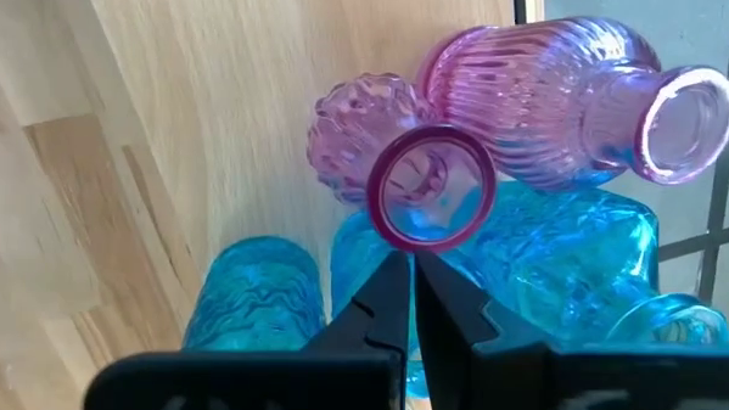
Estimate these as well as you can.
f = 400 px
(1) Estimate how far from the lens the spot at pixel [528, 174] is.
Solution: Roughly 0.143 m.
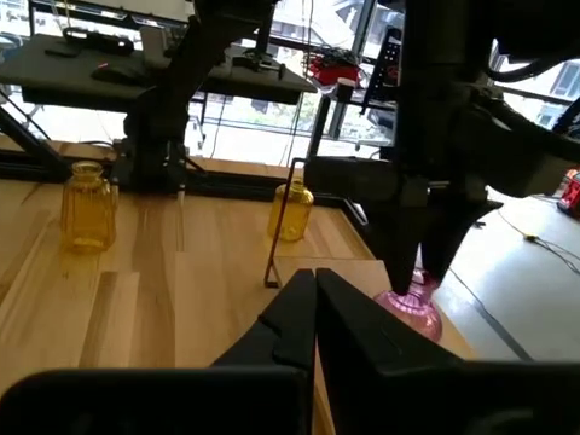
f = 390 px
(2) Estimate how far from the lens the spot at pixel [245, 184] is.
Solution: Roughly 0.757 m.
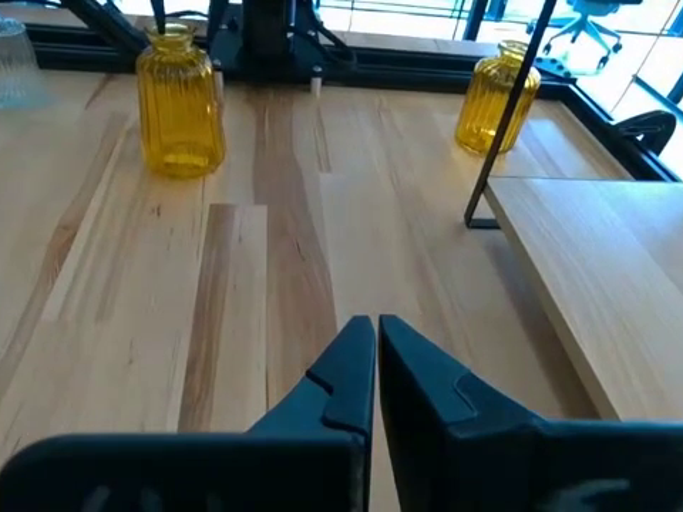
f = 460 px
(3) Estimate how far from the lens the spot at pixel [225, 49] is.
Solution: Roughly 0.505 m.
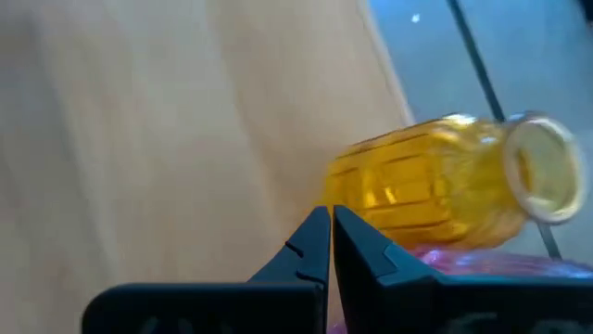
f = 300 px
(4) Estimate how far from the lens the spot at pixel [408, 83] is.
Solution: Roughly 1.375 m.
